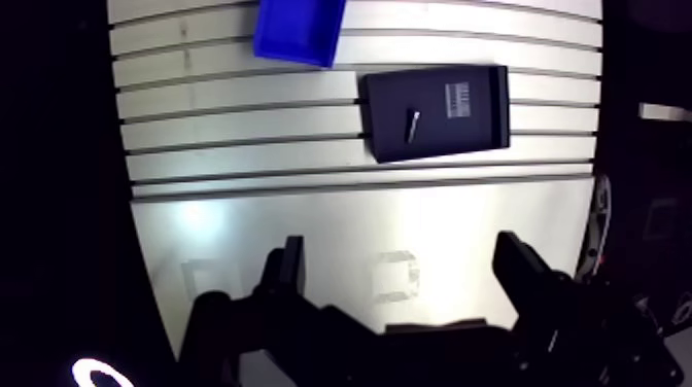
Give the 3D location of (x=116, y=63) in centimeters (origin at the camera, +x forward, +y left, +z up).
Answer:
(50.6, 32.1, 20.2)

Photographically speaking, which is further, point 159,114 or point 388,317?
point 388,317

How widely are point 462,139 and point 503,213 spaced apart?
0.150m

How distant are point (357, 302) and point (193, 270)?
281 mm

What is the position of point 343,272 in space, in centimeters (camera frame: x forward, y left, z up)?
(63.2, -2.0, -12.1)

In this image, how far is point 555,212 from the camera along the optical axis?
614 mm

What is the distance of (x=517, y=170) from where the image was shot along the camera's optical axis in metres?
0.599

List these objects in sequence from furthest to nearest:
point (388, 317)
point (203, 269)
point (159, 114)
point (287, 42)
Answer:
point (388, 317) > point (203, 269) > point (159, 114) > point (287, 42)

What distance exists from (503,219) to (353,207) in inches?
10.04

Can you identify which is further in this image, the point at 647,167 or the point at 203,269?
the point at 647,167

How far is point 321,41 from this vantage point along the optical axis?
515 mm

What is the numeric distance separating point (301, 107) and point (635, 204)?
2.094 m

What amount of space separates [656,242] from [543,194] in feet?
6.800

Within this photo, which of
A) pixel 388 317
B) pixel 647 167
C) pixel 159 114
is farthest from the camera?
pixel 647 167

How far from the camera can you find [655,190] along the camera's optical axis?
5.557 ft

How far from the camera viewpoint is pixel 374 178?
1.943ft

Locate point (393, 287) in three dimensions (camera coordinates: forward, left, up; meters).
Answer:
(0.646, -0.105, -0.151)

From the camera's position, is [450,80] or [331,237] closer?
[450,80]

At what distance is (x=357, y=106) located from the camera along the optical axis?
0.551 meters

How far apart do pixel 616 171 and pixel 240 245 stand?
1.912 meters

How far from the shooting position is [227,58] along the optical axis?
518 mm

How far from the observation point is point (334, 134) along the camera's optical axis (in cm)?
57.0

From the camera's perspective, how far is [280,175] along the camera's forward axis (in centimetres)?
58.5
